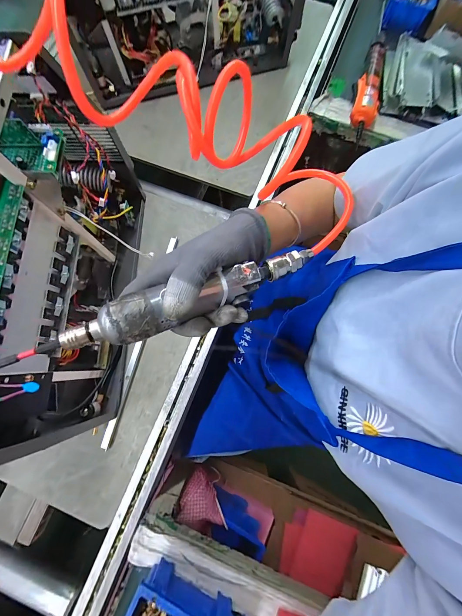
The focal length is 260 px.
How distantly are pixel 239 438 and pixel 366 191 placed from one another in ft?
1.642

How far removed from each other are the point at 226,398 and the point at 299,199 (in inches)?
16.89

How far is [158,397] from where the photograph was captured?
0.458 meters

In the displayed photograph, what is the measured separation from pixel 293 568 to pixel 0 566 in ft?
2.040

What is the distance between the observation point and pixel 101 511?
43.8 cm

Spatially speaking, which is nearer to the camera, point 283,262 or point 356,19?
point 283,262

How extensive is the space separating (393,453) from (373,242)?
16.9 centimetres

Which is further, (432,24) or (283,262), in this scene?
(432,24)

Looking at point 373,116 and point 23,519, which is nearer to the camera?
point 373,116

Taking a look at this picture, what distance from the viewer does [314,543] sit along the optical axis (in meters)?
0.692

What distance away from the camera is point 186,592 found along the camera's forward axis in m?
0.379

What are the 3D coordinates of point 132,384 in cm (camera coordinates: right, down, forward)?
(-18.0, 14.0, 48.0)

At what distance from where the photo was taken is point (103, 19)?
1.642 ft

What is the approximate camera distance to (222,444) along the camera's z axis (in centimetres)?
55.0

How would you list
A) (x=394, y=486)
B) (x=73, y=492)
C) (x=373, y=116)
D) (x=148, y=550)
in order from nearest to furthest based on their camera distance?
(x=394, y=486) → (x=148, y=550) → (x=73, y=492) → (x=373, y=116)

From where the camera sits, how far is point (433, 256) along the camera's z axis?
0.585ft

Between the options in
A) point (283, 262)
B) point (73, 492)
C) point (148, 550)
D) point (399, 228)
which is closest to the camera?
point (399, 228)

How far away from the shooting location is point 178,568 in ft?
1.304

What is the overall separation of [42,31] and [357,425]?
16.27 inches

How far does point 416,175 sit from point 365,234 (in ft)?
0.187

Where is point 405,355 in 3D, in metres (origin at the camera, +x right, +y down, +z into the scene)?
(0.126, 0.034, 0.189)

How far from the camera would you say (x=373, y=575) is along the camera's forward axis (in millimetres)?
376

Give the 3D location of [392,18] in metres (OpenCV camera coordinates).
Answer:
(0.368, -0.659, 0.596)
